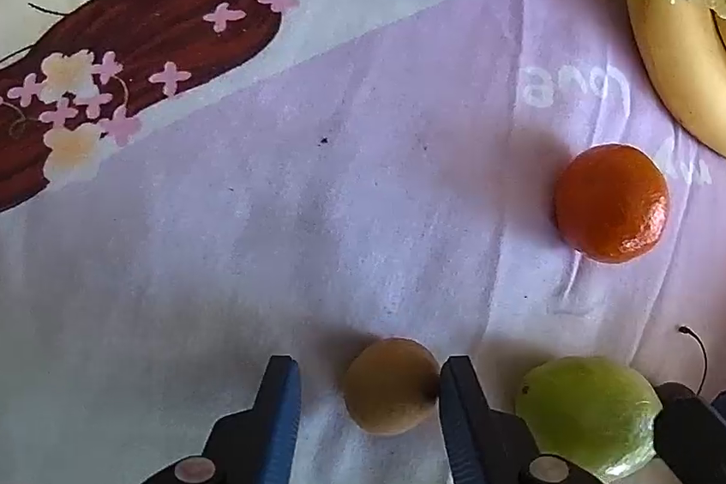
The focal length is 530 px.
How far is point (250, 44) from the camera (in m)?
0.14
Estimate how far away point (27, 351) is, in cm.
11.1
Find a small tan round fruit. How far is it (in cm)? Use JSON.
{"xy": [391, 386], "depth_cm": 12.2}
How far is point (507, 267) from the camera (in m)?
0.15
